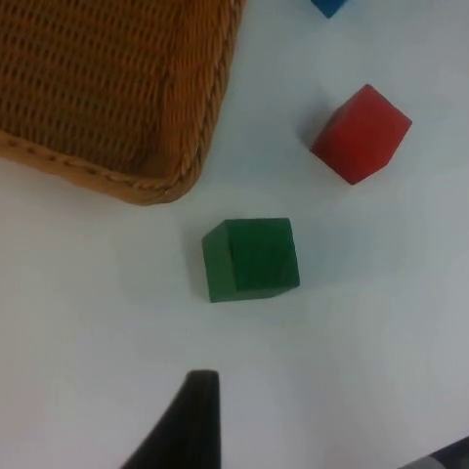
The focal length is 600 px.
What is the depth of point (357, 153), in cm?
46.2
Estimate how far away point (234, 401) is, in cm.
41.1
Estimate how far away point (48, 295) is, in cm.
38.2
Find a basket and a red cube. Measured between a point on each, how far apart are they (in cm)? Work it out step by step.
Basket: pixel (99, 93), depth ≈ 42.0 cm
Red cube: pixel (357, 144), depth ≈ 45.6 cm
Offset in the image plane ≈ 18.9 cm
Depth offset = 45.6 - 42.0 = 3.6 cm
Straight-line distance = sqrt(offset in the image plane^2 + depth offset^2) = sqrt(18.9^2 + 3.6^2) = 19.2 cm
